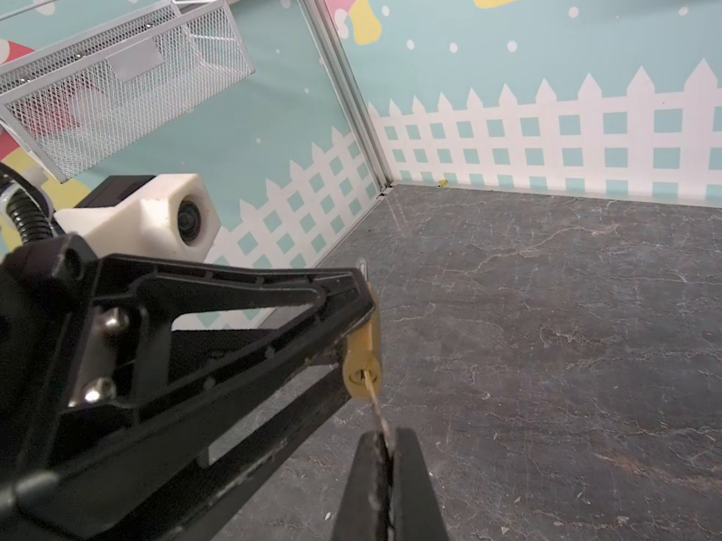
### Could you work out the distance between the keyhole at 363,376 and the padlock at 367,339? In cm, please.
1.3

### Distance of the point at 558,247 from the lens? In cm, please.
50.2

### Estimate how far from the lens the keyhole at 363,376 is. In cm, please.
12.0

### For this image, determine the depth of the padlock at 367,339. In cm, please.
11.4

### am i right that the point at 698,73 is further from camera than the point at 315,196
no

### Distance from camera: which is greater, the point at 285,198 or the point at 340,487?
point at 285,198

### distance camera the point at 660,51
In cm, please.
41.2

### How far is the point at 435,150 from me, looking through this camera? In cm, please.
74.3

